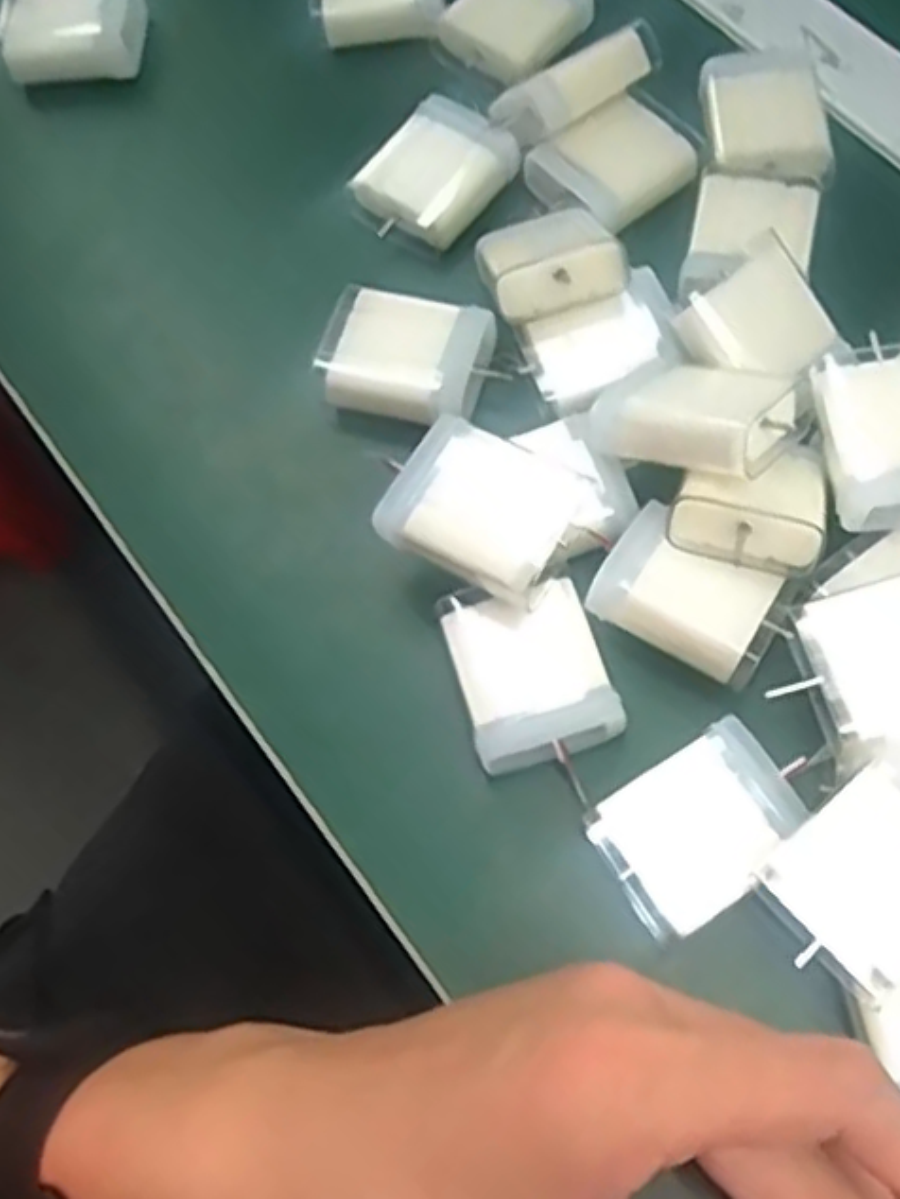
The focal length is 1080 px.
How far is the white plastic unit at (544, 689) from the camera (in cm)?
30.9
